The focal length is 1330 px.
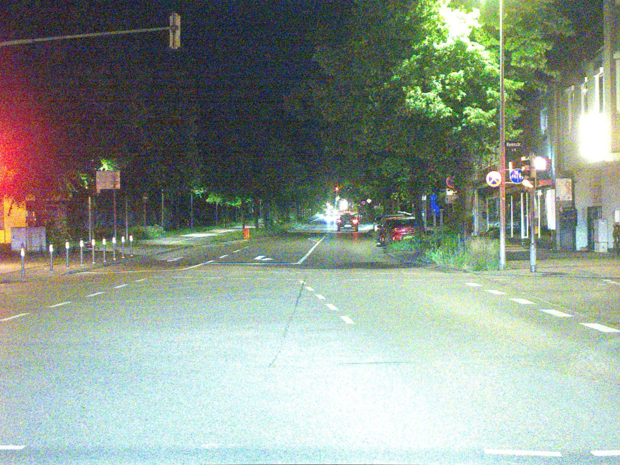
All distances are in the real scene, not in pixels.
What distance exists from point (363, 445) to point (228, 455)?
940mm

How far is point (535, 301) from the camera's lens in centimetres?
2410

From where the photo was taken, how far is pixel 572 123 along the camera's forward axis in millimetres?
51269

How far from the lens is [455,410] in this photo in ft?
34.3

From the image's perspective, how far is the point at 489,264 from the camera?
120ft

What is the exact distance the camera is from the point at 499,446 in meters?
8.89

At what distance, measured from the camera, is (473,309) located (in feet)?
73.8

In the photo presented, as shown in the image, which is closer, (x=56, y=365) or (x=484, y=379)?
(x=484, y=379)

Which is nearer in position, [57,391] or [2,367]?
[57,391]

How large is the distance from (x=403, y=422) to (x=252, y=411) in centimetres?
122

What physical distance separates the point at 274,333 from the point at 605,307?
785 cm

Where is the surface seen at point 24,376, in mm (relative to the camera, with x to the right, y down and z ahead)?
(-2663, 1336, 12380)

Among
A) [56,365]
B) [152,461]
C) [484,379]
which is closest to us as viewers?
[152,461]

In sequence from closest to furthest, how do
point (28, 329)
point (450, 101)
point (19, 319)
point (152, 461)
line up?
point (152, 461)
point (28, 329)
point (19, 319)
point (450, 101)

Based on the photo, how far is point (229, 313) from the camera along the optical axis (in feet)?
68.4

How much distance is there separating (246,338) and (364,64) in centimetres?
2696

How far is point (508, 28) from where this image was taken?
39.8 meters

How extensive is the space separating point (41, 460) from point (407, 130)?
3279 cm

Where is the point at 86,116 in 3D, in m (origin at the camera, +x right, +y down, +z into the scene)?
(-9.96, -5.15, 58.97)

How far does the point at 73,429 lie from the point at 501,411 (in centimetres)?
330

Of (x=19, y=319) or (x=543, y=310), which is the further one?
(x=543, y=310)

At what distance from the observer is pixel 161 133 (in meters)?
67.4

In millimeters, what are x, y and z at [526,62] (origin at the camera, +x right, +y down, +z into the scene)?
(6507, -5100, 40015)
